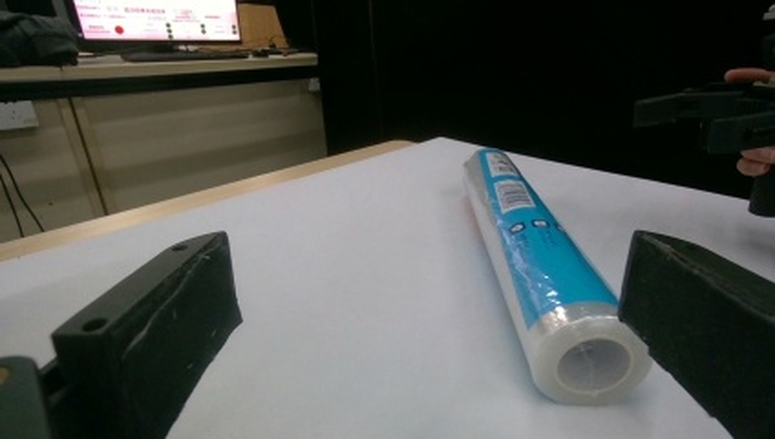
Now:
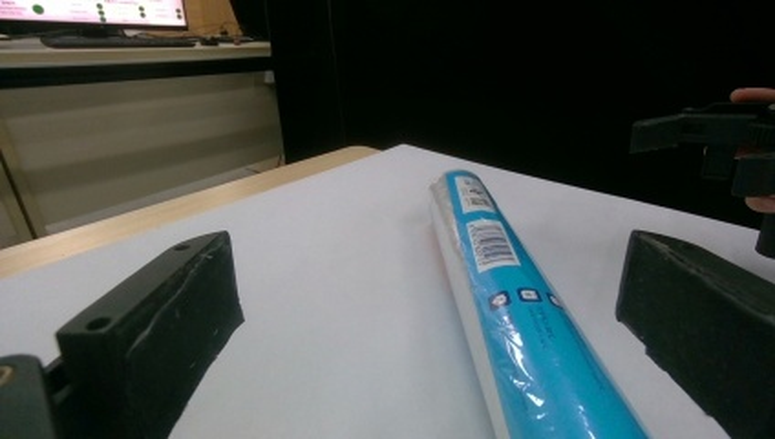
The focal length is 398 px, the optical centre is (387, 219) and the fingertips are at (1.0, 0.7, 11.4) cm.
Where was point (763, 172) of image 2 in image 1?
[732, 130]
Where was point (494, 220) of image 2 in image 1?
[517, 180]
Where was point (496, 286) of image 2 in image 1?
[515, 220]
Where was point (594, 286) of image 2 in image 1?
[605, 241]
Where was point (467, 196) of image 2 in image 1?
[495, 165]
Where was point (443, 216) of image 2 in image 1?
[474, 183]
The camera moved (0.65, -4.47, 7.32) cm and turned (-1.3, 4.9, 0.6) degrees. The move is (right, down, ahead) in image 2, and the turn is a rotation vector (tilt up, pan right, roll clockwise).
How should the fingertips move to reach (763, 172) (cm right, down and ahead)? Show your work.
In image 1: (732, 130)
Lens distortion: small
Corrected for the turn = (732, 130) rotated by (1.3, -4.9, -0.6) degrees = (677, 123)
Parallax in x = 677 - 763 = -86 px
Pixels from centre = 677 - 387 = 290 px
Depth = (focal length × move right - pixels from centre × move ahead) / parallax = (398 × 0.65 - 290 × 7.32) / (-86) = (258.7 - 2122.8) / (-86) = -1864.1 / (-86) = 21.7 cm
Right of the camera ≈ 20.7 cm
Down from the camera ≈ -2.6 cm
Offset = (right, down, depth) - fingertips = (20.7, -2.6, 21.7) - (1.0, 0.7, 11.4) = (19.7, -3.3, 10.3) cm
Between the fingers? no
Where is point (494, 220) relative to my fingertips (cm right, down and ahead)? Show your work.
In image 1: (517, 180)
Lens distortion: small
Corrected for the turn = (517, 180) rotated by (1.3, -4.9, -0.6) degrees = (480, 171)
Parallax in y = 171 - 220 = -49 px
Pixels from centre = 171 - 219 = -48 px
Depth = (focal length × move down - pixels from centre × move ahead) / parallax = (398 × (-4.47) - (-48) × 7.32) / (-49) = (-1779.06 - (-351.36)) / (-49) = -1427.7 / (-49) = 29.1 cm
Right of the camera = (x - centre x) × depth / focal length = (494 - 387) × 29.1 / 398 = 7.8 cm
Down from the camera = (y - centre y) × depth / focal length = (220 - 219) × 29.1 / 398 = 0.1 cm
Offset = (right, down, depth) - fingertips = (7.8, 0.1, 29.1) - (1.0, 0.7, 11.4) = (6.8, -0.6, 17.7) cm
Between the fingers? no
